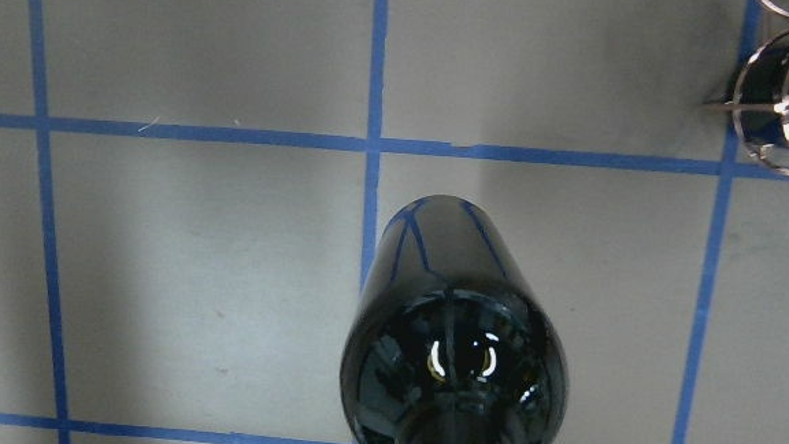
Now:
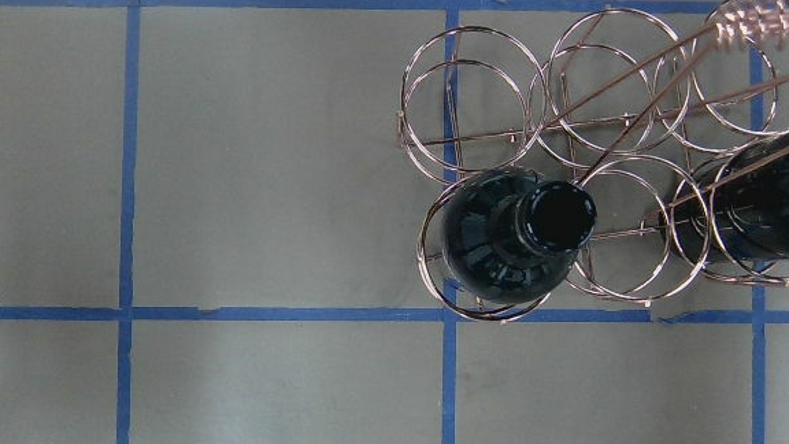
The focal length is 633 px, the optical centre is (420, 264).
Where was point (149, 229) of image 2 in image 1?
[403, 51]
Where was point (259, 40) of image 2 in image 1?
out of view
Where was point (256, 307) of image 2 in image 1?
[515, 146]
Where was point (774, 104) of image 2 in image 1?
out of view
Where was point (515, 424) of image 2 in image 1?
[779, 289]
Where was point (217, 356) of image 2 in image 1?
[468, 197]
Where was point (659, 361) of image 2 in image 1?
out of view
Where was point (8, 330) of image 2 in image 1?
[251, 155]
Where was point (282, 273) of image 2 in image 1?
[547, 110]
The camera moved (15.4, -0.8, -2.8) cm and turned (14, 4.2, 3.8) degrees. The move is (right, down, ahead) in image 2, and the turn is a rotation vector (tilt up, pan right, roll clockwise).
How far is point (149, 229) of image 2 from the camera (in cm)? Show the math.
In image 1: (403, 51)
Lens distortion: small
Without the rotation = (403, 51) rotated by (-14, -4.2, -3.8) degrees = (350, 215)
Disparity in x = 350 − 149 = 201 px
Pixels from centre = 350 − 420 = -70 px
Depth = (focal length × move right − pixels from centre × move ahead) / disparity = (633 × 15.4 − (-70) × (-2.8)) / 201 = (9748.2 − 196) / 201 = 9552.2 / 201 = 47.5 cm
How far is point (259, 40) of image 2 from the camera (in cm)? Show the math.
In image 1: out of view, so can't triangulate
Depth by eye ≈ 48.1 cm
